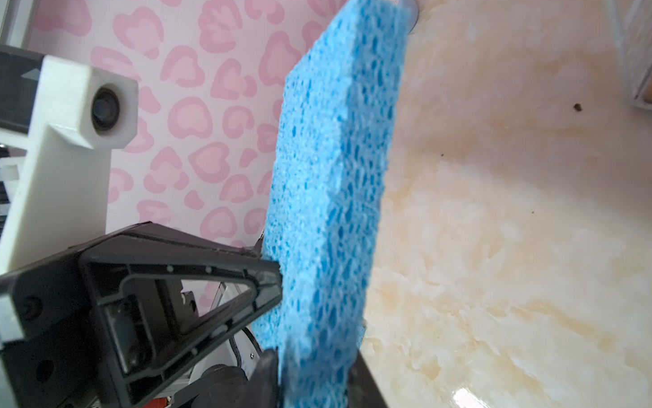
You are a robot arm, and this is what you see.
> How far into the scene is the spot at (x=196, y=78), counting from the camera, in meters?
Roughly 0.470 meters.
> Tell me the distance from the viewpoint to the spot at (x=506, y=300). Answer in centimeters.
The camera is 25.5 centimeters from the spot at (x=506, y=300).
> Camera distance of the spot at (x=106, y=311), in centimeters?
11.3 centimeters.
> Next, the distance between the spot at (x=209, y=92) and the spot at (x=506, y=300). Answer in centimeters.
Best guess: 48.0 centimeters.
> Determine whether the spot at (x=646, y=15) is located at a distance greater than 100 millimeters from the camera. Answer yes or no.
Yes.
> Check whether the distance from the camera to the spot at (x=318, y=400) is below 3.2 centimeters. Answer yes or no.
No.
